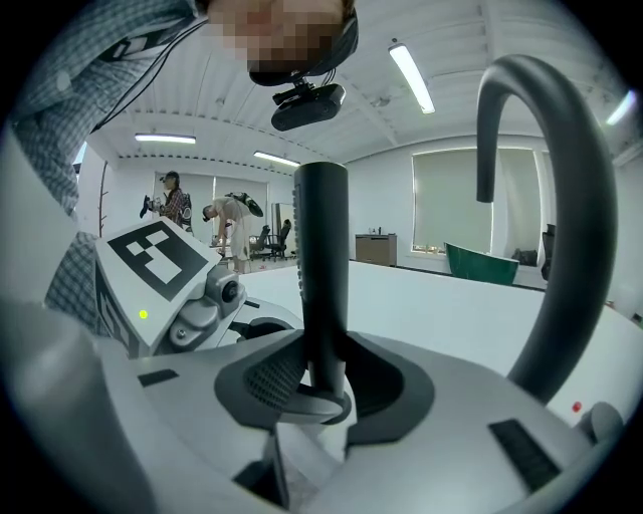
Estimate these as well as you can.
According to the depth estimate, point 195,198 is 3.5 metres from the camera.
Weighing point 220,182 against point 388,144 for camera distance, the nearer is point 388,144.
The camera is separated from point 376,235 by 3.1 metres.
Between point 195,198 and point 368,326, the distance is 5.4 metres.
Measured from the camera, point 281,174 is 5.0 metres away.
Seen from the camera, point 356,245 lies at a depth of 3.5 metres.
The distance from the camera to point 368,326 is 0.3 metres.
